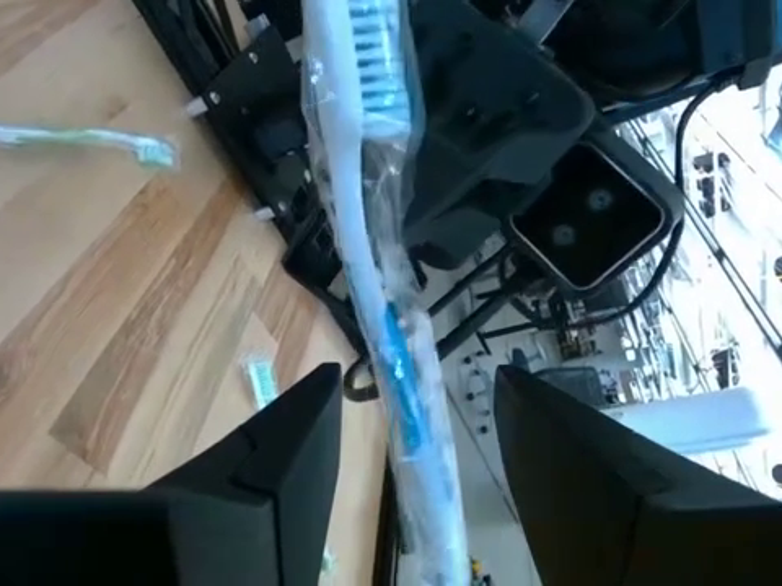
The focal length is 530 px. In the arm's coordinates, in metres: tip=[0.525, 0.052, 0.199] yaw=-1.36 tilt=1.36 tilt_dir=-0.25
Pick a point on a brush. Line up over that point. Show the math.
Brush: at (349, 186)
Spot straight below the gripper: (405, 388)
Error right in the picture ≈ -0.036 m
Error up in the picture ≈ 0.024 m
Picture right, in the arm's axes = (cos(yaw), sin(yaw)) = (cos(-1.36), sin(-1.36)) = (0.209, -0.978)
Picture up, in the arm's axes = (-sin(yaw), cos(yaw)) = (0.978, 0.209)
Move = error right × picture right + error up × picture up = -0.036 × (0.209, -0.978) + 0.024 × (0.978, 0.209) = (0.016, 0.040) m
Goal = tip + move = (0.525, 0.052) + (0.016, 0.040) = (0.541, 0.092) m
Distance to move = √(0.016² + 0.040²) = 0.043 m
Already lined up (within 0.02 m)? 0.043 ≥ 0.02, so no
